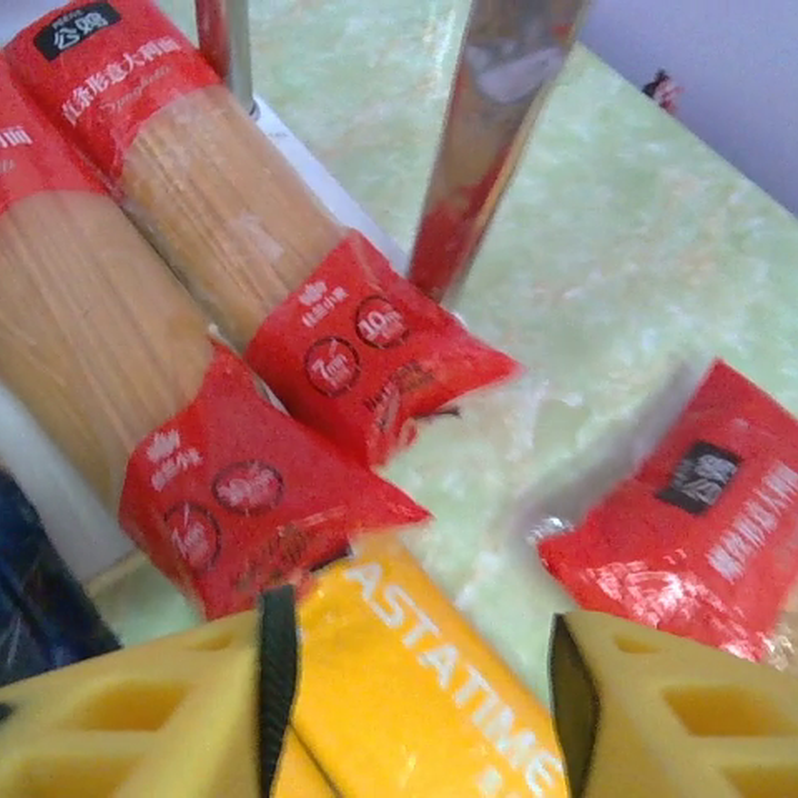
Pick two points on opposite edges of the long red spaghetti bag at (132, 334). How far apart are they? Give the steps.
Physical size ≈ 6.8 cm
Endpoints: (40, 420), (182, 288)
Apparent size = √((182 - 40)² + (420 - 288)²) = 194 px
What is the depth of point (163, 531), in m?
0.19
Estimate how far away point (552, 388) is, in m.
0.37
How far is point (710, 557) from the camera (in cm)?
27.8
